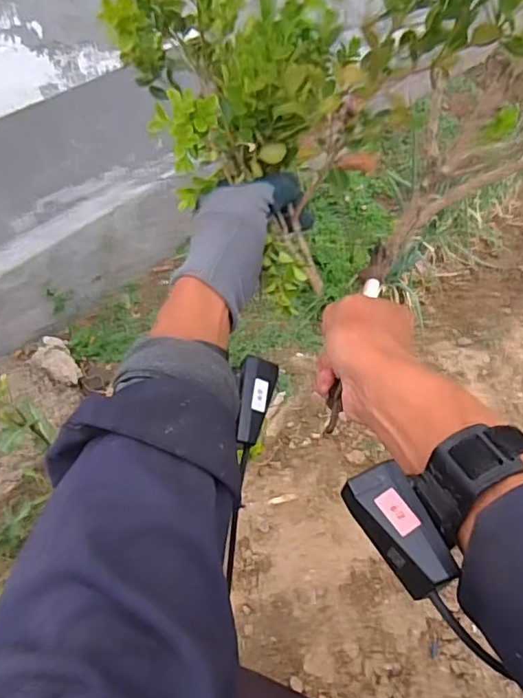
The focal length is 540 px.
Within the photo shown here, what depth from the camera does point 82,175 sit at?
117.9 centimetres

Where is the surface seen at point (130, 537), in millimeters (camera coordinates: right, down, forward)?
(-68, 98, 269)

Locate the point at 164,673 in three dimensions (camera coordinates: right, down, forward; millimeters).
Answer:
(-44, 149, 231)

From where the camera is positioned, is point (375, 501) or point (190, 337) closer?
point (375, 501)

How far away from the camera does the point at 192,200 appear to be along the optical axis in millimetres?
463

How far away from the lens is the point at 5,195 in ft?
3.46

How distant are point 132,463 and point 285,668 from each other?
60.0cm

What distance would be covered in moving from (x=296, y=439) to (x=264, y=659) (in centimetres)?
40.2

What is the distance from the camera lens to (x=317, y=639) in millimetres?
781

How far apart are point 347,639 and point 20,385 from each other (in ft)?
2.29

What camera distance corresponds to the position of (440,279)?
143.7 cm

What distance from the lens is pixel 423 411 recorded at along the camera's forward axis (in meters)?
0.31

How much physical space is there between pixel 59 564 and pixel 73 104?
1064mm

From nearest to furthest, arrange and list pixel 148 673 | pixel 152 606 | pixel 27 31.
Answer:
pixel 148 673 → pixel 152 606 → pixel 27 31

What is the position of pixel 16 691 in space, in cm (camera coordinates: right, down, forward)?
(-12.0, 16.8, 24.6)

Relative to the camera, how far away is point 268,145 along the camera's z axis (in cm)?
45.7

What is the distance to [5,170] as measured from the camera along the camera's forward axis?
103.9 centimetres

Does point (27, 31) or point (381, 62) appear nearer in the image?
point (381, 62)

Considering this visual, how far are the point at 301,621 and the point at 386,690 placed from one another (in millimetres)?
159

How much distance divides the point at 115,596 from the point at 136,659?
0.102 ft

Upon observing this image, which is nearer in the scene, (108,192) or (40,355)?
(40,355)

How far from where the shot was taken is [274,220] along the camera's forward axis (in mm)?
496

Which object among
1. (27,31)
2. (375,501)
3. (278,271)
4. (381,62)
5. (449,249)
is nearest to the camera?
(375,501)
